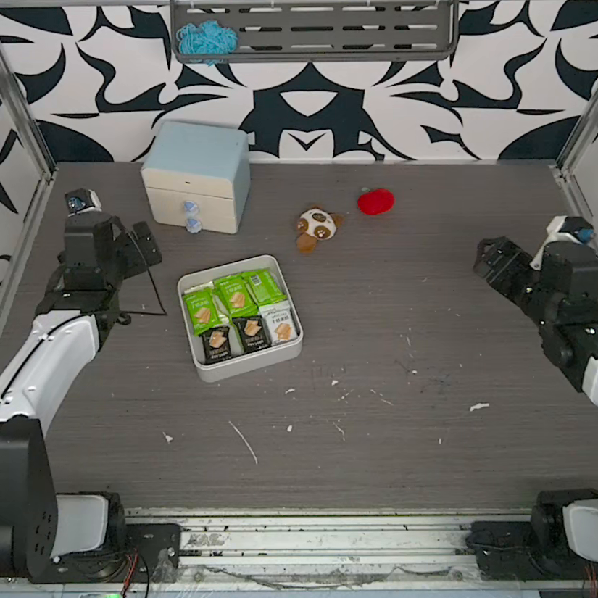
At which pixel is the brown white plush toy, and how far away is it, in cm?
(316, 223), 108.0 cm
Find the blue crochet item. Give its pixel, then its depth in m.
(212, 42), 0.920 m
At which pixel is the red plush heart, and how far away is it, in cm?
(374, 202), 114.1 cm
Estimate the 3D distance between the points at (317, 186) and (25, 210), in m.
0.636
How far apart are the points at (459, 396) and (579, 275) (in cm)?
35.9
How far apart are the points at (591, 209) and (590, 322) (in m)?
0.644
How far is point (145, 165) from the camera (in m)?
1.006
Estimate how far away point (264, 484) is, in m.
0.816
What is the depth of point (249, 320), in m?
0.949
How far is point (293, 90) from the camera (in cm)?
110.6
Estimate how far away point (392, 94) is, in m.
1.133
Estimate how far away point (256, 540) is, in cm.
76.7
